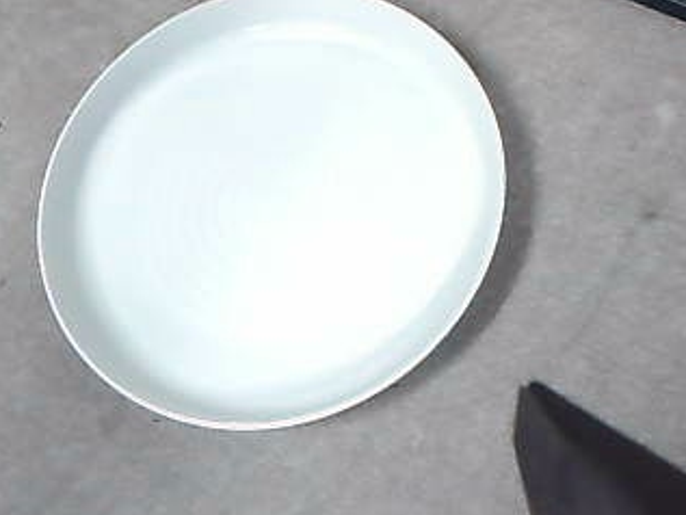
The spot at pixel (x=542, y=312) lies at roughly 0.354 m from the camera.
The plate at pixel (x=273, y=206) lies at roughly 0.385 m from the camera.
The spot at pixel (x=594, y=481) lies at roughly 0.104 m from the camera.
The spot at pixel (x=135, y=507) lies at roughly 0.358 m from the camera.
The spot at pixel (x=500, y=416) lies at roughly 0.345 m from the camera.
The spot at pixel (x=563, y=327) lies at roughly 0.351 m from the camera.
